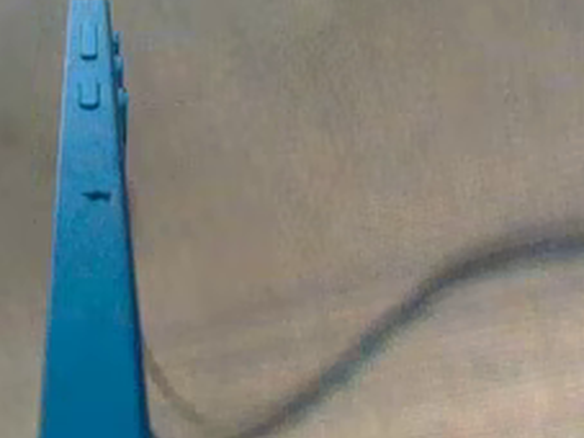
Question: Tell me how far into the scene the surface at [358, 359] sits, measured from the camera.
[A] 38.4 cm
[B] 64.2 cm
Answer: A

Question: Check whether the distance from the camera to the surface at [9, 215] exceeds 29 cm.
[A] No
[B] Yes
Answer: B

Question: camera to the surface at [127, 374] distance pls
[A] 19.1 cm
[B] 8.7 cm
Answer: B

